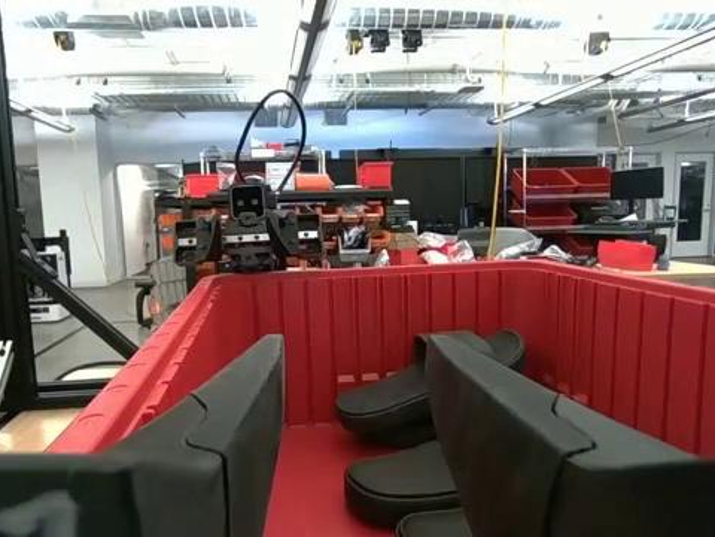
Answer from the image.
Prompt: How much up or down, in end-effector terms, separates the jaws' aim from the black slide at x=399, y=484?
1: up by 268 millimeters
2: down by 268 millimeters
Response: 2

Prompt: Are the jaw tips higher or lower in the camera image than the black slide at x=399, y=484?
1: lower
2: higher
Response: 2

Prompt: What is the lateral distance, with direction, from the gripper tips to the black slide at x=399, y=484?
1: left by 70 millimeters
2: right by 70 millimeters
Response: 2

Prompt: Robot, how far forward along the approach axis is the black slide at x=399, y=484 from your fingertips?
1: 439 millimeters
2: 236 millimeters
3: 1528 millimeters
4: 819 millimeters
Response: 2

